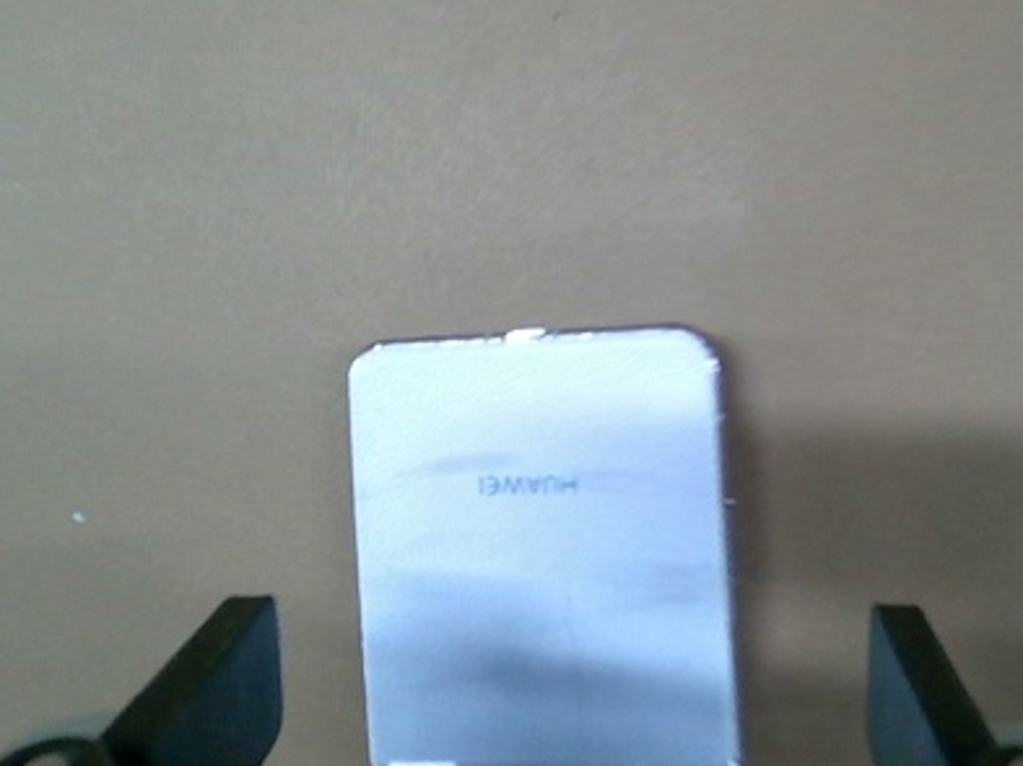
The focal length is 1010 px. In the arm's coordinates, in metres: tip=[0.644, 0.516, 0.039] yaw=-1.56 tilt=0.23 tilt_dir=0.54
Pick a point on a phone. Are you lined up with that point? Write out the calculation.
Phone: at (543, 546)
Where the gripper would land: (611, 586)
Offset right in the image ≈ -0.013 m
Offset up in the image ≈ 0.007 m
Image right, in the arm's axes = (cos(yaw), sin(yaw)) = (cos(-1.56), sin(-1.56)) = (0.011, -1.000)
Image up, in the arm's axes = (-sin(yaw), cos(yaw)) = (1.000, 0.011)
Move = offset right × image right + offset up × image up = -0.013 × (0.011, -1.000) + 0.007 × (1.000, 0.011) = (0.007, 0.013) m
New position = tip + move = (0.644, 0.516) + (0.007, 0.013) = (0.651, 0.529) m
Distance to move = √(0.007² + 0.013²) = 0.015 m
Lined up (within 0.02 m)? 0.015 < 0.02, so yes
